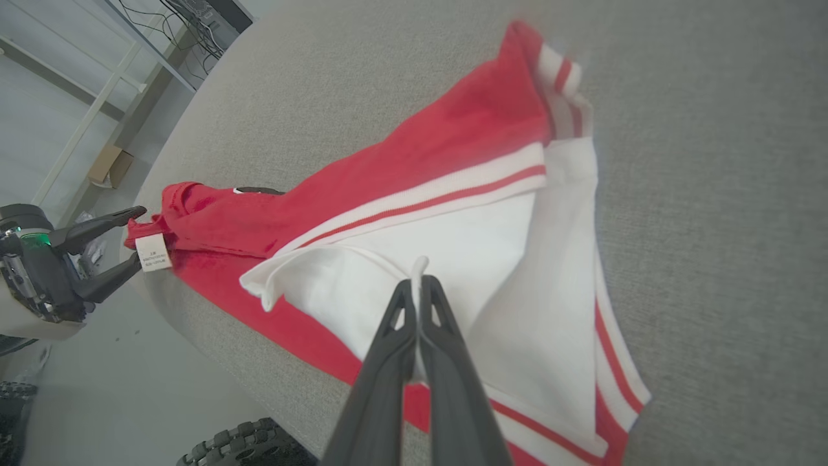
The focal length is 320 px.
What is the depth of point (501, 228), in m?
0.14
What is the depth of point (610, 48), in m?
0.15
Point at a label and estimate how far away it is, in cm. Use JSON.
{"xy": [154, 252], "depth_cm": 27.9}
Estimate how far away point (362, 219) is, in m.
0.17
